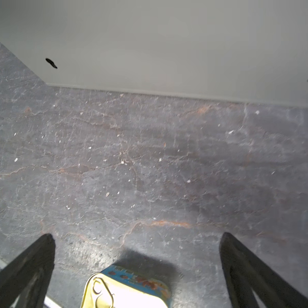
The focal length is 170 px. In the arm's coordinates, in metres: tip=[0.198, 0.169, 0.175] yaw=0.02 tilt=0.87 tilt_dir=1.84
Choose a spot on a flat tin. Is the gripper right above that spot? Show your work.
Flat tin: pixel (126, 291)
Where the gripper would land: (168, 228)
Offset right in the picture ≈ -0.044 m
Offset up in the picture ≈ -0.057 m
Picture right, in the arm's axes = (cos(yaw), sin(yaw)) = (cos(0.02), sin(0.02)) = (1.000, 0.020)
Picture up, in the arm's axes = (-sin(yaw), cos(yaw)) = (-0.020, 1.000)
Move = offset right · picture right + offset up · picture up = -0.044 · (1.000, 0.020) + (-0.057) · (-0.020, 1.000) = (-0.043, -0.058) m
Target = tip + move = (0.198, 0.169) + (-0.043, -0.058) = (0.155, 0.111) m
Length of the move = √((-0.043)² + (-0.058)²) = 0.072 m
Lined up (within 0.02 m)? 0.072 ≥ 0.02, so no
